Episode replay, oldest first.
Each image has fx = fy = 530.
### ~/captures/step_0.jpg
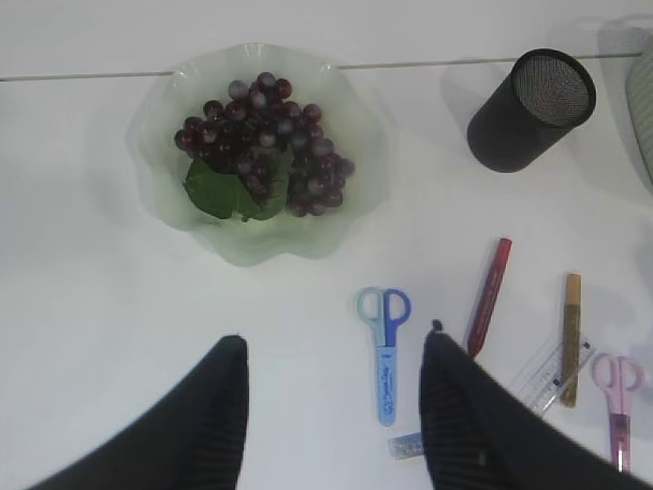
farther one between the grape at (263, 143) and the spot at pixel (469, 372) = The grape at (263, 143).
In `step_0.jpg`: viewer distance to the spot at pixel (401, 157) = 55 centimetres.
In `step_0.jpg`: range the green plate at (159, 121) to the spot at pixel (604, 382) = 48 centimetres.
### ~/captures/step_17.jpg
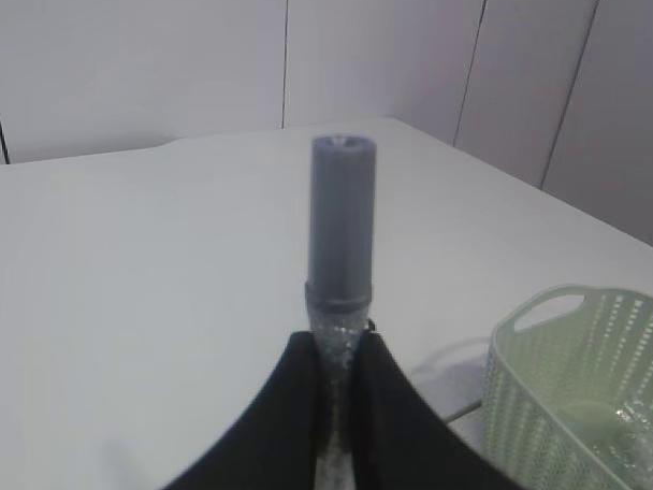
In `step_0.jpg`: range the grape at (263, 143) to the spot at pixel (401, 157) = 15 centimetres.
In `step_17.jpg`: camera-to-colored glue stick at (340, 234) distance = 10 centimetres.
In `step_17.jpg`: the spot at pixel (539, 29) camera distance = 102 centimetres.
